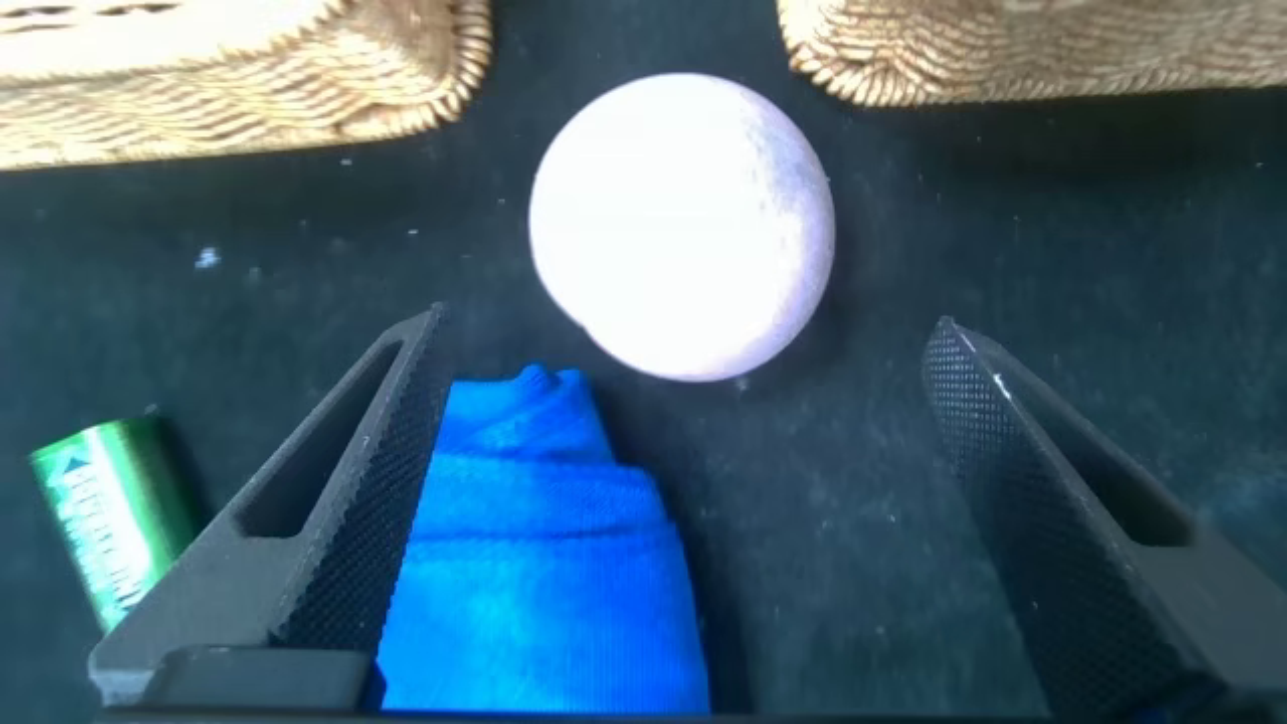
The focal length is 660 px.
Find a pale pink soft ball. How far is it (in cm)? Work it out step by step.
Location: (680, 220)
Edges: (577, 114), (796, 333)
Size in pixels = sqrt((796 - 577)^2 + (333 - 114)^2) = 310 px
True size ≈ 6.6 cm
Distance = focal length * true size / size in pixels = 660 * 6.6 / 310 = 14.1 cm
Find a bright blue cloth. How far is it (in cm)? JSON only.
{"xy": [543, 624], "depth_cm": 14.7}
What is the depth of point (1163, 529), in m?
0.08
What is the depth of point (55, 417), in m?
0.20
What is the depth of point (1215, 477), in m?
0.16
